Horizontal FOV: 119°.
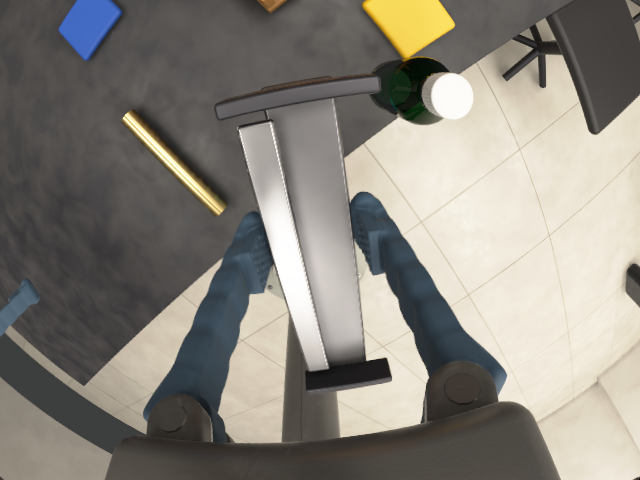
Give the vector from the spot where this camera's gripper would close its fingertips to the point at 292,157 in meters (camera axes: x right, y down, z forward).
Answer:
(-0.009, -0.034, -0.027)

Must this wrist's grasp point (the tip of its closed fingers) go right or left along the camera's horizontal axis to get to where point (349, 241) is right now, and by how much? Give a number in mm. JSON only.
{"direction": "right", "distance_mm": 22}

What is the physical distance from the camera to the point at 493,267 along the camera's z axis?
4.936 feet

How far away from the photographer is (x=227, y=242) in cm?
35.4

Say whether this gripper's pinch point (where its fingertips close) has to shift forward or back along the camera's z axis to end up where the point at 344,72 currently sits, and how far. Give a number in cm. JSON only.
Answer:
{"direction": "forward", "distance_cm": 8.8}

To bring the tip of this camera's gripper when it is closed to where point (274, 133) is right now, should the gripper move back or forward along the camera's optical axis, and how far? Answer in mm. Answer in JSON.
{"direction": "back", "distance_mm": 41}

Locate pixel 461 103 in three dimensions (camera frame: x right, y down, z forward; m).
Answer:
(0.081, -0.079, 0.152)

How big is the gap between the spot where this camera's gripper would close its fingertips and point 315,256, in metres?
0.02

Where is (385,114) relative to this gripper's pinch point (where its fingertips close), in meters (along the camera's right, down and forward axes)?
(0.070, -0.119, 0.110)

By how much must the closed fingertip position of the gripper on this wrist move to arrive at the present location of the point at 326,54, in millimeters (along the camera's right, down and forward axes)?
(11, -169, 79)

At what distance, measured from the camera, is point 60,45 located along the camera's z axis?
0.705ft

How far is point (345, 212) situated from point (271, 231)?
0.136ft

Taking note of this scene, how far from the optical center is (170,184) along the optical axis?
12.39 inches

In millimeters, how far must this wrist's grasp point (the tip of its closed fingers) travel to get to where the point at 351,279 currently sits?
43

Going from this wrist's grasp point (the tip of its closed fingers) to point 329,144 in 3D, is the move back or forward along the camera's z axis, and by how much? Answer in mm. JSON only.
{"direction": "back", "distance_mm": 29}

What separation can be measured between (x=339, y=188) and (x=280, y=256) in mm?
50

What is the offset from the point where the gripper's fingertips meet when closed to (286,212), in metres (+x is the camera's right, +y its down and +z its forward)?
(-0.013, -0.007, -0.020)

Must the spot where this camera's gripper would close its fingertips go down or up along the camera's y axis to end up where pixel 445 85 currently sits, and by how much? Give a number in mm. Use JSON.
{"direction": "up", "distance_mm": 80}

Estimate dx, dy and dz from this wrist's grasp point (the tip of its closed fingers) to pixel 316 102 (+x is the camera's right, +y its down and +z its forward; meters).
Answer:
(0.003, -0.058, -0.041)

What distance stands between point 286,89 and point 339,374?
209 mm
